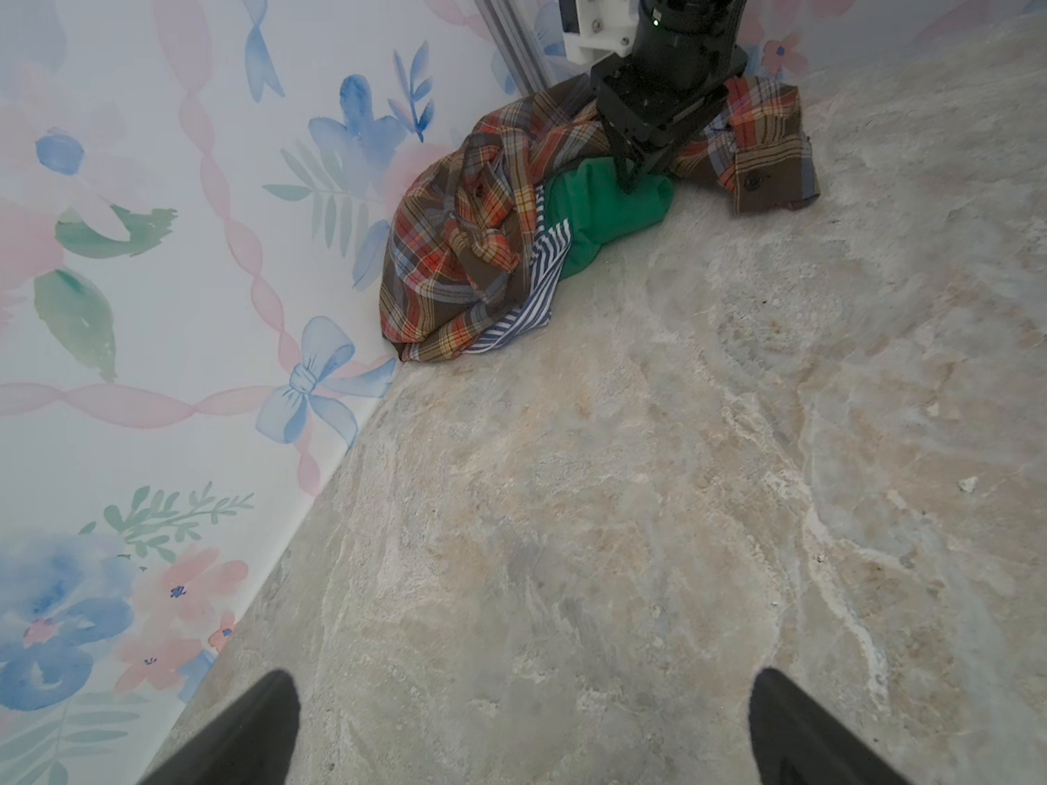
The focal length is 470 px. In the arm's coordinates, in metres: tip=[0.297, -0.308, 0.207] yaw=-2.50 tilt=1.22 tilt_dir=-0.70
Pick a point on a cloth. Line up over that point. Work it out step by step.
Cloth: pixel (605, 212)
Going straight down, the gripper lands at: (742, 772)
Gap right in the image ≈ 0.008 m (measured in the arm's xy plane; from this camera angle, the point appears left of the landing spot)
Gap up in the image ≈ 0.403 m
Image right, in the arm's axes = (cos(yaw), sin(yaw)) = (cos(-2.50), sin(-2.50)) = (-0.801, -0.598)
Image up, in the arm's axes = (-sin(yaw), cos(yaw)) = (0.598, -0.801)
Move = gap right × image right + gap up × image up = 0.008 × (-0.801, -0.598) + 0.403 × (0.598, -0.801) = (0.235, -0.328) m
Goal = tip + move = (0.297, -0.308) + (0.235, -0.328) = (0.532, -0.636) m
Distance to move = √(0.235² + (-0.328)²) = 0.403 m
Lined up before the move (within 0.02 m)? 0.403 ≥ 0.02, so no
